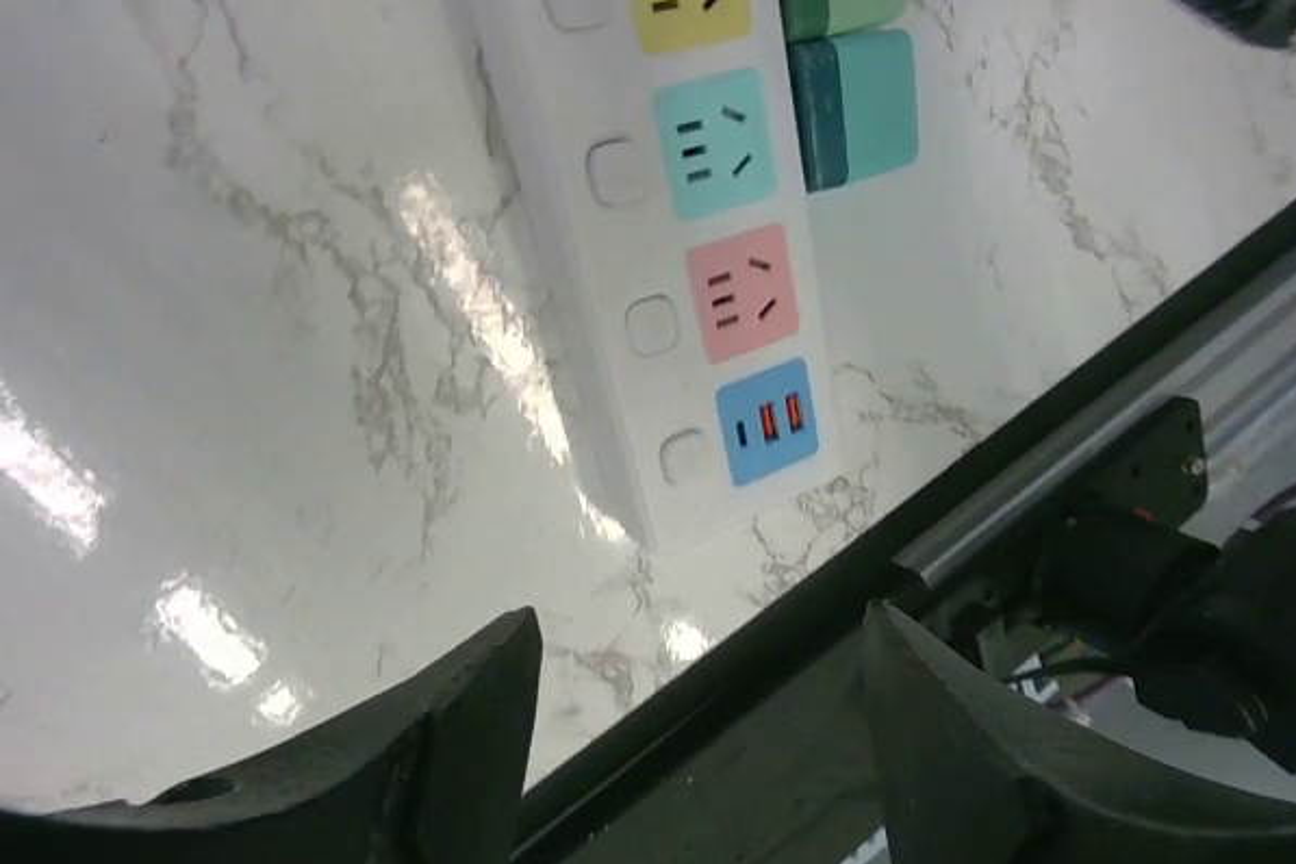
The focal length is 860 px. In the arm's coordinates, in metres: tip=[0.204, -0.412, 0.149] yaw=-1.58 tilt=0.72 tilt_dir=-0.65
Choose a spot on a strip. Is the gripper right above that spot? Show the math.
Strip: pixel (654, 326)
Spot straight below the gripper: (493, 462)
Error right in the image ~ 0.041 m
Error up in the image ~ 0.042 m
Image right, in the arm's axes = (cos(yaw), sin(yaw)) = (cos(-1.58), sin(-1.58)) = (-0.009, -1.000)
Image up, in the arm's axes = (-sin(yaw), cos(yaw)) = (1.000, -0.009)
Move = error right * image right + error up * image up = 0.041 * (-0.009, -1.000) + 0.042 * (1.000, -0.009) = (0.042, -0.041) m
Target = tip + move = (0.204, -0.412) + (0.042, -0.041) = (0.246, -0.453) m
Distance to move = sqrt(0.042**2 + (-0.041)**2) = 0.059 m
Lined up (within 0.02 m)? 0.059 >= 0.02, so no
